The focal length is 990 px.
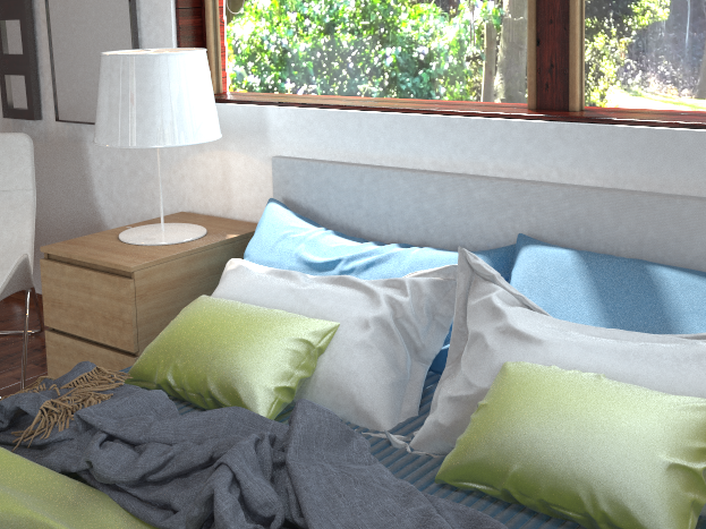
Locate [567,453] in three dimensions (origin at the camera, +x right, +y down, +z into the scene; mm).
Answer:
(373, 326, 1820)

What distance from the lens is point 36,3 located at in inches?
149

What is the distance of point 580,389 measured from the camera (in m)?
1.90

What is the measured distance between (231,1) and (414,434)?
1.79 meters

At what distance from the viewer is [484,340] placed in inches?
84.6

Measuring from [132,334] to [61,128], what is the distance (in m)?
1.37

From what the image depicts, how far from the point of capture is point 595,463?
1.79 meters

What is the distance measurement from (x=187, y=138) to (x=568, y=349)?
4.50ft

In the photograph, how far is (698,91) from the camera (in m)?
2.49

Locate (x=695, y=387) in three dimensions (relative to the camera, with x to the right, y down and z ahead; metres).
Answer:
(0.63, 0.22, 1.91)

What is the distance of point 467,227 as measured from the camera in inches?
109

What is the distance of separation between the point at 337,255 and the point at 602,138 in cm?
77

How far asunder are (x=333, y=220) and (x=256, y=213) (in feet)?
1.18

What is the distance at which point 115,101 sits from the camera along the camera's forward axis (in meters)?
2.87

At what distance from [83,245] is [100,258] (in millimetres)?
195

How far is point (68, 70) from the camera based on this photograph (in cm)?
370

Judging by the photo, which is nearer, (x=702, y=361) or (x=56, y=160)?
(x=702, y=361)

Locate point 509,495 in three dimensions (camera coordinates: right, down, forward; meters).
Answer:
(0.28, 0.42, 1.90)

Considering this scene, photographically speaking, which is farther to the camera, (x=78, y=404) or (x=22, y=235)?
(x=22, y=235)

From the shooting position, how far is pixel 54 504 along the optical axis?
179 cm

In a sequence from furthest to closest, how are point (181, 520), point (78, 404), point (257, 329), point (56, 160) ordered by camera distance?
point (56, 160)
point (257, 329)
point (78, 404)
point (181, 520)

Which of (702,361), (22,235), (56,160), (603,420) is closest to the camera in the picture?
(603,420)

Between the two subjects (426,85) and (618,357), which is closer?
(618,357)
